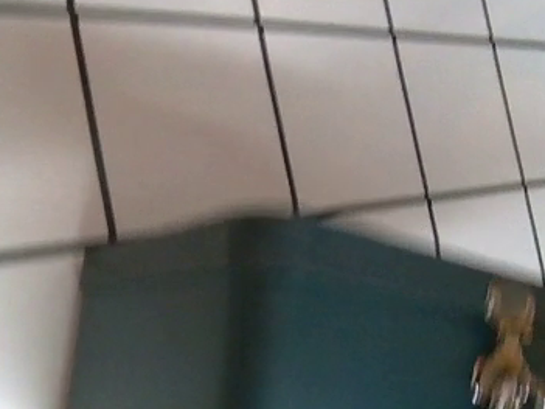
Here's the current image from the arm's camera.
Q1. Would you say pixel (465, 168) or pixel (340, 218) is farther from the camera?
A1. Probably pixel (465, 168).

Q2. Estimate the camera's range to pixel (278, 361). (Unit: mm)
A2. Maybe 134 millimetres.

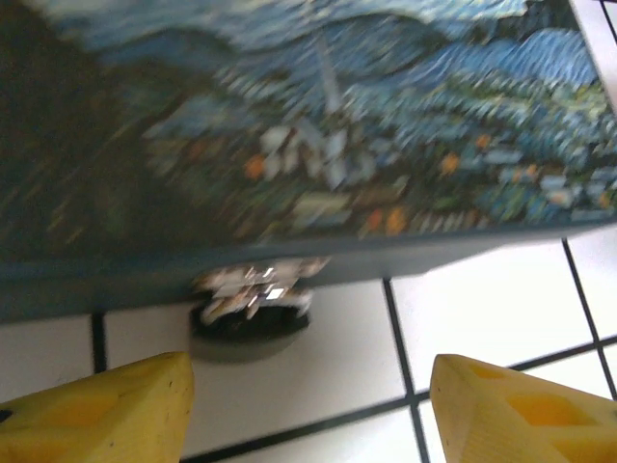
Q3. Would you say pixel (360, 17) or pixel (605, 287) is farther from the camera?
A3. Probably pixel (605, 287).

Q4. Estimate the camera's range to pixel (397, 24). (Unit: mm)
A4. Maybe 75 millimetres.

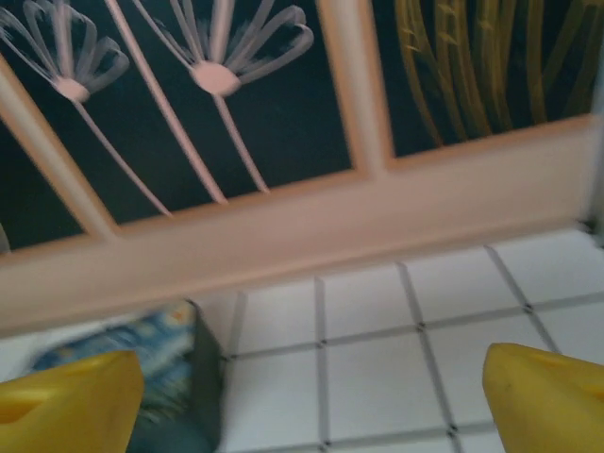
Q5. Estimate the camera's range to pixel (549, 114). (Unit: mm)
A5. Maybe 381 millimetres.

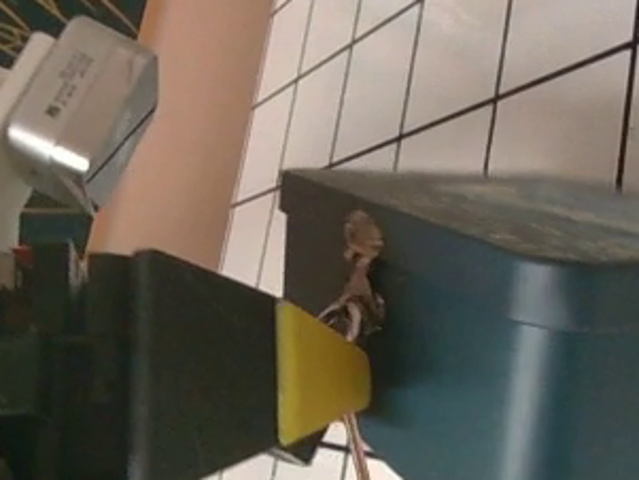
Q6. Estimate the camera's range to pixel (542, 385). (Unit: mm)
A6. Maybe 176 millimetres.

